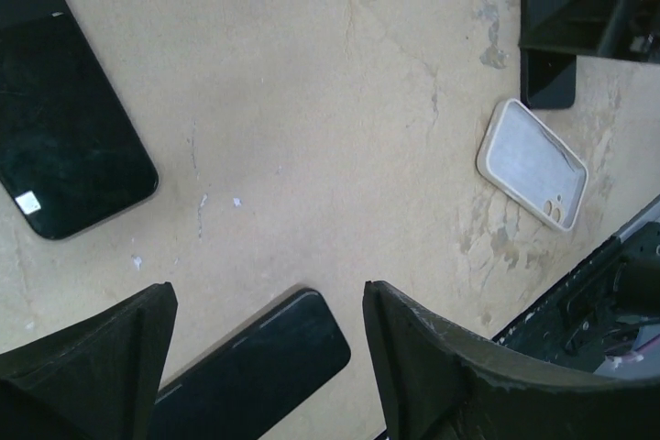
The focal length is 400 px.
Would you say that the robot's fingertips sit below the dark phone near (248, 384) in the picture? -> no
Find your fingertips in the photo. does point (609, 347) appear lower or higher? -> lower
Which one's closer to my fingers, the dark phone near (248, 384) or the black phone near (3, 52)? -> the dark phone
